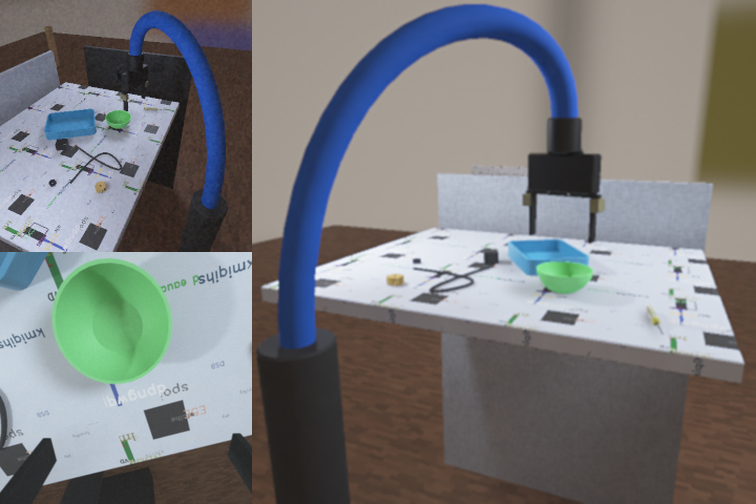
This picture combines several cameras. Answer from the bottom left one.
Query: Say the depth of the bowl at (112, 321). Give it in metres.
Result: around 0.178 m
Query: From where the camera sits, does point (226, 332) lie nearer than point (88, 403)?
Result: yes
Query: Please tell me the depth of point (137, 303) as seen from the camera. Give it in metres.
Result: around 0.166 m
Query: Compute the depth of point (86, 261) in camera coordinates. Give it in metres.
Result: around 0.165 m
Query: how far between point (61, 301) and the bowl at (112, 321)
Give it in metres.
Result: around 0.052 m
